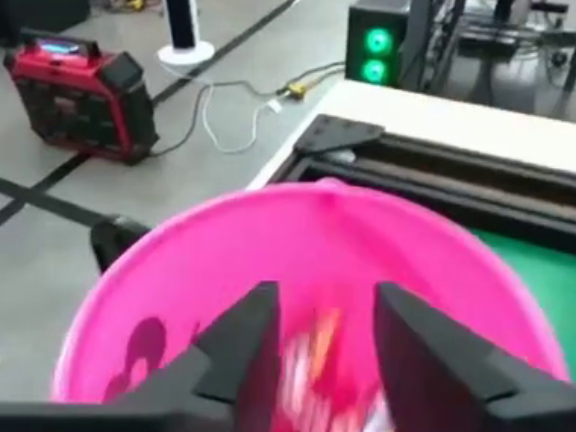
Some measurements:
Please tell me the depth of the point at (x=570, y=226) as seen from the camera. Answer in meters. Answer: 0.328 meters
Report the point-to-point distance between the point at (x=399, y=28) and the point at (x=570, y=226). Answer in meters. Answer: 1.499 meters
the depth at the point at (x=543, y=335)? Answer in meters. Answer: 0.145 meters
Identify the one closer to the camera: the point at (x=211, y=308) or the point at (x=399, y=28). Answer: the point at (x=211, y=308)
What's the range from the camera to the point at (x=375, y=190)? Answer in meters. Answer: 0.369 meters
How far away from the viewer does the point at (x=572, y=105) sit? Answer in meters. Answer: 2.057 meters
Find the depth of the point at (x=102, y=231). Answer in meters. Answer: 0.302 meters
